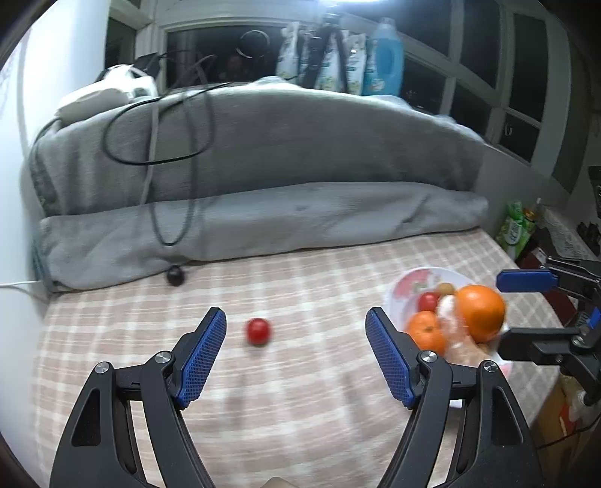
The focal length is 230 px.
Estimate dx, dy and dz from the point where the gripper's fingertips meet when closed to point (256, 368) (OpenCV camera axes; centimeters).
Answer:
(-3.5, 7.1, 5.4)

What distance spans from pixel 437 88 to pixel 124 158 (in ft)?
5.099

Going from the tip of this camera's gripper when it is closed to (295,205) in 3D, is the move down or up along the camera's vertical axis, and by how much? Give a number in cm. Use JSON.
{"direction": "up", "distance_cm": 8.8}

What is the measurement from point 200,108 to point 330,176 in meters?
0.194

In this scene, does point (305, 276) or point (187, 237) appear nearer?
point (187, 237)

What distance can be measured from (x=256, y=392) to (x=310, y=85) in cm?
70.7

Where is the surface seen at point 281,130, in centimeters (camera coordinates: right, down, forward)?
(-1.7, -14.1, 25.1)

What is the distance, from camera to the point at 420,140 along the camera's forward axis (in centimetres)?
30.4

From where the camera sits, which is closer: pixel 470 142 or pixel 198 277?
pixel 198 277

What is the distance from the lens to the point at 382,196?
32.4cm

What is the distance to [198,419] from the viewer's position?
13.8 cm

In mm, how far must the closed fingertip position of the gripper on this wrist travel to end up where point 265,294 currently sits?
125

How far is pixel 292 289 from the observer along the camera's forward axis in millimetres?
258

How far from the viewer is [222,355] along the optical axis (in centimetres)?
18.9

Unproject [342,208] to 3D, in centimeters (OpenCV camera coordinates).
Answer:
(6.3, -5.5, 30.5)

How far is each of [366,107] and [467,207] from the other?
301 mm

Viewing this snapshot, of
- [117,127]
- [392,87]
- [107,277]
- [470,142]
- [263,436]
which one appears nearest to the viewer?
[263,436]

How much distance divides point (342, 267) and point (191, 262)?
0.191 metres

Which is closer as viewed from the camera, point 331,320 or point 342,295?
point 331,320

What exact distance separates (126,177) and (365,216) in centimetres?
33.1

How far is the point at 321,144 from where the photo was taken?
27.5cm

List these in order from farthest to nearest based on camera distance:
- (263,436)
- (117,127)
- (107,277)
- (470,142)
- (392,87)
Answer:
(392,87), (470,142), (107,277), (117,127), (263,436)

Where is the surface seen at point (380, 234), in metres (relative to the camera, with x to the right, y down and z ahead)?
(0.125, -0.022, 0.328)

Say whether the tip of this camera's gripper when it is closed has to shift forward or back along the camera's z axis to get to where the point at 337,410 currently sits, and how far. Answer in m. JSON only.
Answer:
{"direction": "forward", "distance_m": 0.027}

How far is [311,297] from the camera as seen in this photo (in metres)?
0.251

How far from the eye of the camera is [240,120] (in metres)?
0.228

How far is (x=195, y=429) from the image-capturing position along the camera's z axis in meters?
0.130
